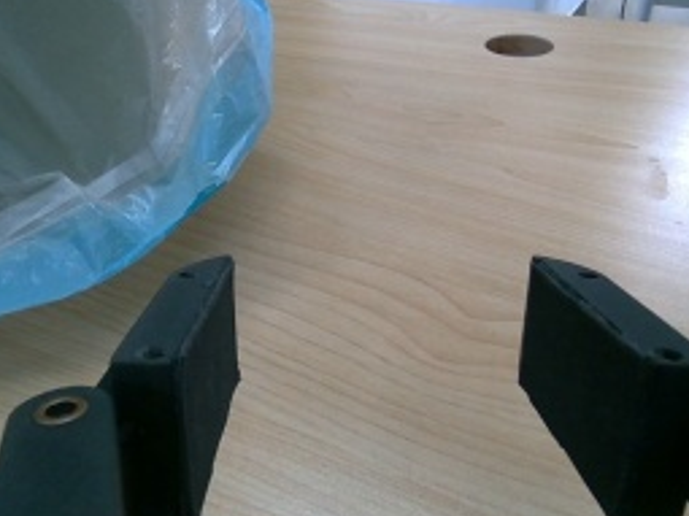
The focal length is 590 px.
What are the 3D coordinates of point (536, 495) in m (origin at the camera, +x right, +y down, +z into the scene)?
(0.054, 0.067, 0.165)

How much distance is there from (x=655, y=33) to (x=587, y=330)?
0.451 metres

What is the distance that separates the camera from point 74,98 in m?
0.205

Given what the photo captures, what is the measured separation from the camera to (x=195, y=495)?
75mm

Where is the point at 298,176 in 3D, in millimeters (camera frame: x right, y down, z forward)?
(-24, -42, 307)

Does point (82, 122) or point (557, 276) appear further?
point (82, 122)

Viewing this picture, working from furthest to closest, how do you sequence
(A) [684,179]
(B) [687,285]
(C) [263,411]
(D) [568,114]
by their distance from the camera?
(D) [568,114], (A) [684,179], (B) [687,285], (C) [263,411]

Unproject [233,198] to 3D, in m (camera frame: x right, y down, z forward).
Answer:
(-0.056, -0.030, 0.293)

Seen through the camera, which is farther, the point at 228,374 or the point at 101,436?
the point at 228,374

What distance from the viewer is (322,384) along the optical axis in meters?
0.199

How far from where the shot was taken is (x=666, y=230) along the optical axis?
25.7 centimetres

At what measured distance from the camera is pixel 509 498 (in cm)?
16.4

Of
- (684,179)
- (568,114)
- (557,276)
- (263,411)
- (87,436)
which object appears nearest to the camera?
(87,436)

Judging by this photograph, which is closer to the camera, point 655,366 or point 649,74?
point 655,366

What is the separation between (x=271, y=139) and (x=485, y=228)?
14.2 centimetres

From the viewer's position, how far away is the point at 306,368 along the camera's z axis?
205 millimetres

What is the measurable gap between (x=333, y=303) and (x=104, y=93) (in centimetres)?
11.4

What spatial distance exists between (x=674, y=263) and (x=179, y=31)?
212 mm

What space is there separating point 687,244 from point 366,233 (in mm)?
135

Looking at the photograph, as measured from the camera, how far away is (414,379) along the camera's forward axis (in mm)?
199

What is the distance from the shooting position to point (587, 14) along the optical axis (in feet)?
7.675

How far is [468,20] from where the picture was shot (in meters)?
0.496

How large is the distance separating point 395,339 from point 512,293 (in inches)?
2.03
